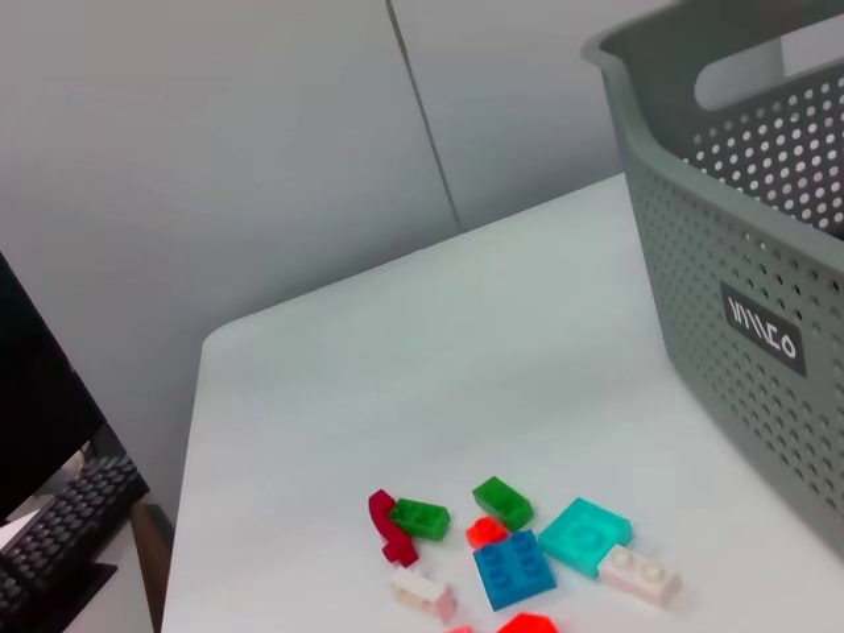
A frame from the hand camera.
Assuming grippers parked at each side edge of the image and the closer one picks things up, will the right gripper pick up the grey storage bin at (736,191)?
yes

To put the teal block at (587,530) at the image centre by turning the camera, should the camera turn right or left?
right

What sign is the grey storage bin at (736,191)'s horizontal offset from centre if leftward counts as positive, positive or negative?
negative

If air were blown at the teal block at (587,530) from the outside inward toward the photo's middle, which way would the teal block at (587,530) be pushed, right or left?
left

